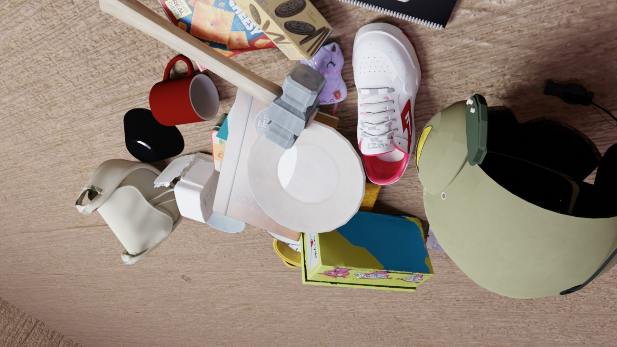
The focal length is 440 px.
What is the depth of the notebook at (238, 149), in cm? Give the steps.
Opposite edges: (238, 88), (278, 238)
True span parallel to the image plane ≈ 25.2 cm
Span in the image = √((278 − 238)² + (238 − 88)²) = 155 px
Depth = focal length × true span ÷ span in the image = 440 × 25.2 ÷ 155 = 71.5 cm
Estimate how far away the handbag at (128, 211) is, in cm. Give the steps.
Opposite edges: (98, 166), (163, 241)
True span parallel to the image plane ≈ 19.8 cm
Span in the image = √((163 − 98)² + (241 − 166)²) = 99 px
Depth = focal length × true span ÷ span in the image = 440 × 19.8 ÷ 99 = 88.0 cm
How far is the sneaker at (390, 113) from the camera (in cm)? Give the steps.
Opposite edges: (386, 22), (386, 185)
True span parallel to the image plane ≈ 22.1 cm
Span in the image = 185 − 22 = 163 px
Depth = focal length × true span ÷ span in the image = 440 × 22.1 ÷ 163 = 59.7 cm
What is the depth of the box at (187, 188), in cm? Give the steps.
Opposite edges: (198, 152), (198, 221)
True span parallel to the image plane ≈ 13.4 cm
Span in the image = 221 − 152 = 69 px
Depth = focal length × true span ÷ span in the image = 440 × 13.4 ÷ 69 = 85.4 cm
